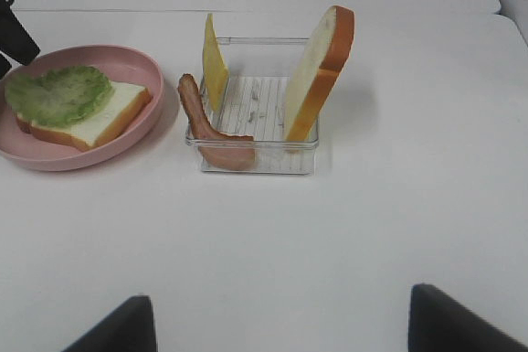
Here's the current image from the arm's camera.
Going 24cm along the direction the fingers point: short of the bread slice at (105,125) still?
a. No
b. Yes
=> b. Yes
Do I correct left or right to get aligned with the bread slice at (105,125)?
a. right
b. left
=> b. left
